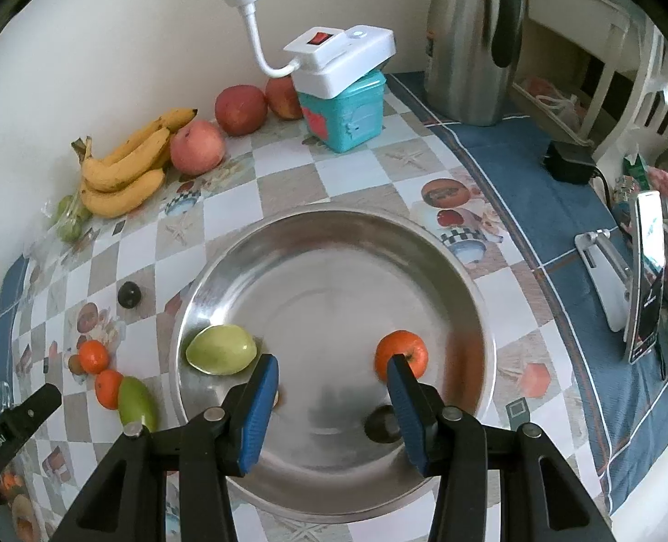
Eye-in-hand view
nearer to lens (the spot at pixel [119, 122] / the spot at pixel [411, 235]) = spot at pixel [411, 235]
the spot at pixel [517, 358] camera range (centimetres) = 18.1
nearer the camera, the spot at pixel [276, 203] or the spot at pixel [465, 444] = spot at pixel [465, 444]
